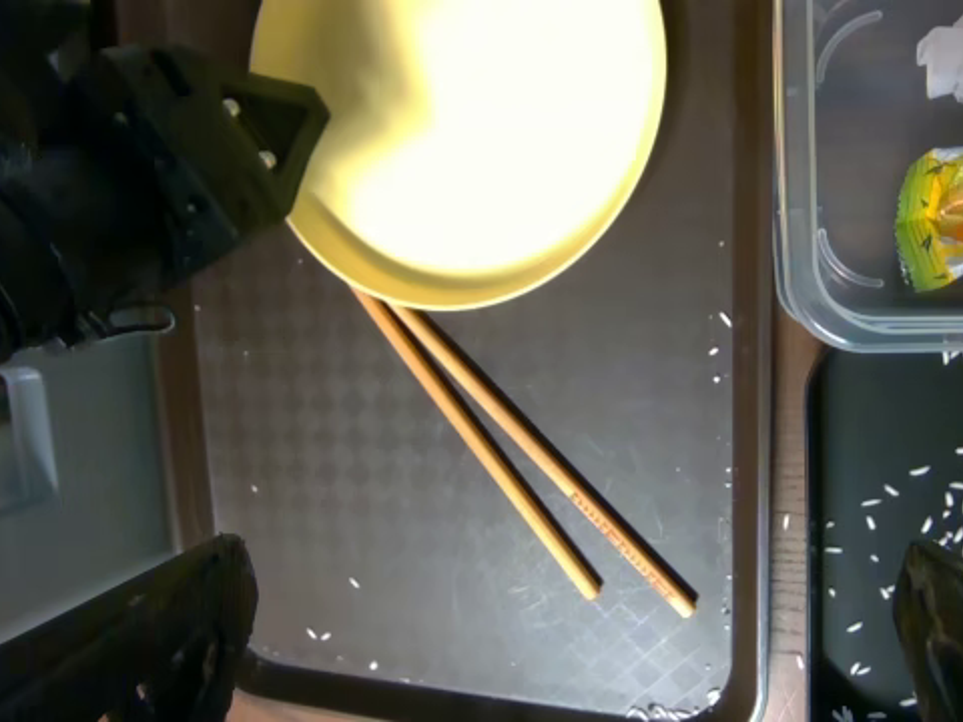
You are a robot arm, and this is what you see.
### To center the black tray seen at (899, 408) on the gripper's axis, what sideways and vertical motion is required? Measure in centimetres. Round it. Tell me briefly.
Shift 13 centimeters right and 5 centimeters down.

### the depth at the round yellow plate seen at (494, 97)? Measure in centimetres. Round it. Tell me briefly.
Estimated at 28 centimeters.

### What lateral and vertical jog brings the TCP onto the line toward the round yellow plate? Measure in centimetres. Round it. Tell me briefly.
Go 3 centimeters left and 6 centimeters up.

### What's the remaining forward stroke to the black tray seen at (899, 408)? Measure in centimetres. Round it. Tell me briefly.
Estimated 15 centimeters.

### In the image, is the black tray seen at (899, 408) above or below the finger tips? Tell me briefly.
In the image, the black tray seen at (899, 408) is above the finger tips.

